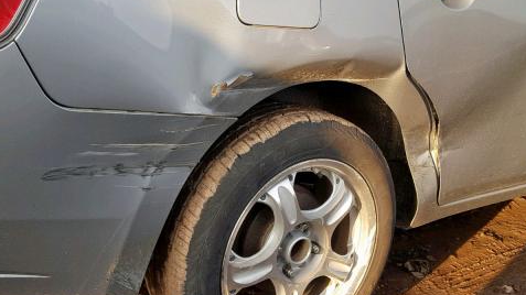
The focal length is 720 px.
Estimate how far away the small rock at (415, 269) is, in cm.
298.8
